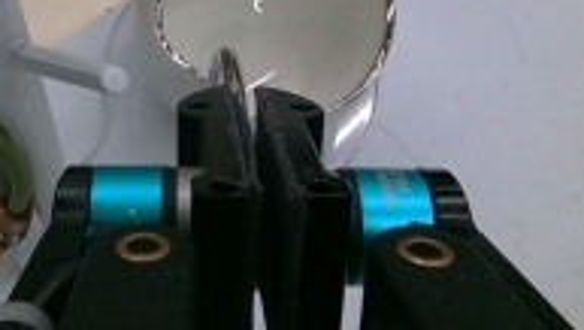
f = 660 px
1. Depth-wise, point (201, 225) or point (34, 34): which comes first?
[A] point (34, 34) [B] point (201, 225)
B
2. Depth-wise, point (579, 107) or point (189, 25): which comes first?
[A] point (189, 25) [B] point (579, 107)
A
3. What's the depth of point (555, 270) in this frame?
[A] 20 centimetres [B] 40 centimetres
B
4. How far is point (59, 31) from me, looking through this camera?
[A] 143 centimetres [B] 41 centimetres [C] 76 centimetres
B
5. what is distance of point (334, 77) to the camera
[A] 14 centimetres [B] 8 centimetres [C] 22 centimetres [D] 37 centimetres
D
